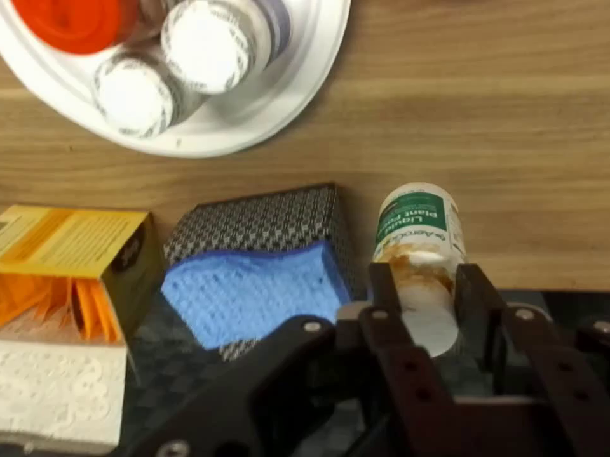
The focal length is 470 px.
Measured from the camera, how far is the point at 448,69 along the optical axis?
0.276 metres

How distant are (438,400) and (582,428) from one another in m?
0.024

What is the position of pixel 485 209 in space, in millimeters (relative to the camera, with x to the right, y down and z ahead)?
(129, -14, 325)

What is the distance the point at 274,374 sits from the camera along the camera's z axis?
10.1cm

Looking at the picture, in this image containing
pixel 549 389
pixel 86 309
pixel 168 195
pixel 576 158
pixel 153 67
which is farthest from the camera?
pixel 168 195

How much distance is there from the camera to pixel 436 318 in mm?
160

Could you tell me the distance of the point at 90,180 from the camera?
0.365 m

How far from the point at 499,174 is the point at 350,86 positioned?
0.386 ft

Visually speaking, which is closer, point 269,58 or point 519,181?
point 269,58

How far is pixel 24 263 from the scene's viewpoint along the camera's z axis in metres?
0.321

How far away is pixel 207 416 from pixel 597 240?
330 millimetres

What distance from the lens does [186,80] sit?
0.717 feet

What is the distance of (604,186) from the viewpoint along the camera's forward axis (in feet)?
0.987

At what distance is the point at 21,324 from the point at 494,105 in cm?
37.5

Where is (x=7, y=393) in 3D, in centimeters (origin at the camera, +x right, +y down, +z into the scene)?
(-21.6, 12.1, 35.8)

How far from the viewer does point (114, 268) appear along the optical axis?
0.324 m

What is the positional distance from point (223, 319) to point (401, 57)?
200 mm

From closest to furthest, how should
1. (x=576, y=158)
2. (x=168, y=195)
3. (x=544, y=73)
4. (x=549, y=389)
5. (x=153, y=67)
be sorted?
(x=549, y=389) → (x=153, y=67) → (x=544, y=73) → (x=576, y=158) → (x=168, y=195)

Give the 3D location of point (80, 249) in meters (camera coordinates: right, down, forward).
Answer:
(-0.153, 0.014, 0.331)

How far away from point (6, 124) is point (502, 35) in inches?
13.28

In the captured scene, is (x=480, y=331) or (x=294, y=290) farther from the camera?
(x=294, y=290)

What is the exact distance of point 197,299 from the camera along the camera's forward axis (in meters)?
0.302

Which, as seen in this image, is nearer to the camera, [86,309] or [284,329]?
[284,329]
